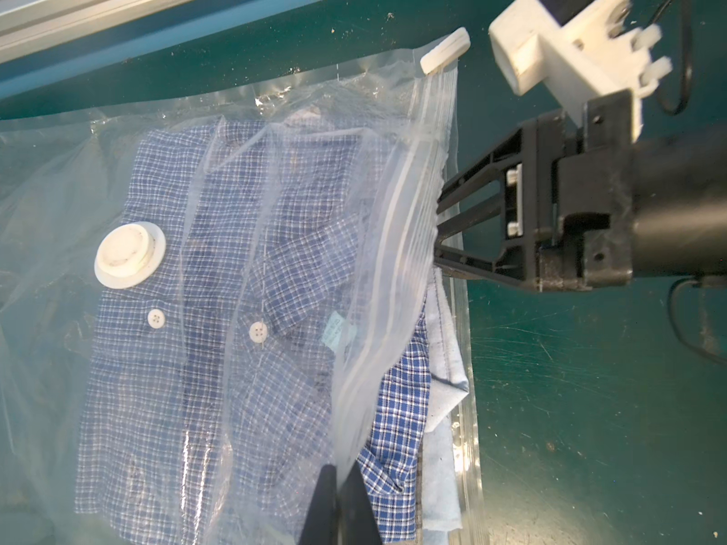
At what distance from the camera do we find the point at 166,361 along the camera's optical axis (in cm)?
20.9

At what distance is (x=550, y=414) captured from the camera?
0.23 m

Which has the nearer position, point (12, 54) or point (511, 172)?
point (511, 172)

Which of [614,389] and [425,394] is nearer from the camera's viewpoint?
[425,394]

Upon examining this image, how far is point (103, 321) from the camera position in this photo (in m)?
0.22

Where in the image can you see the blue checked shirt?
(292,306)

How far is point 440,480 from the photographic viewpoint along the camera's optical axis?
21.8 cm

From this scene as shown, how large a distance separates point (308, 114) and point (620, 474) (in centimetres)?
34.9

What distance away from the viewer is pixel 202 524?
0.19m

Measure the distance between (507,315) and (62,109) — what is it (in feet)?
1.55

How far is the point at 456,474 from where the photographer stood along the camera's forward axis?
227 mm

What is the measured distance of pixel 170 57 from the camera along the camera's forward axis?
1.003 feet

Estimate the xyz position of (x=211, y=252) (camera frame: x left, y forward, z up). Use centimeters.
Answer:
(11.7, 22.5, 1.4)

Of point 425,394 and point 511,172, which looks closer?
point 511,172

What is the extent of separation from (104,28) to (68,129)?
98 millimetres

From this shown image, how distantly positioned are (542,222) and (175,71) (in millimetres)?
362

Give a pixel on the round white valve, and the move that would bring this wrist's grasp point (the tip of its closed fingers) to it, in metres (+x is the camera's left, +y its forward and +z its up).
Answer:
(131,255), offset (0.163, 0.116, 0.063)

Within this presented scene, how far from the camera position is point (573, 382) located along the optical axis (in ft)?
0.78

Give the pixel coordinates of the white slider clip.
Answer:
(445, 50)

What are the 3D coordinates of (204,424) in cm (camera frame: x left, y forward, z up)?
(10.8, 19.7, -9.7)
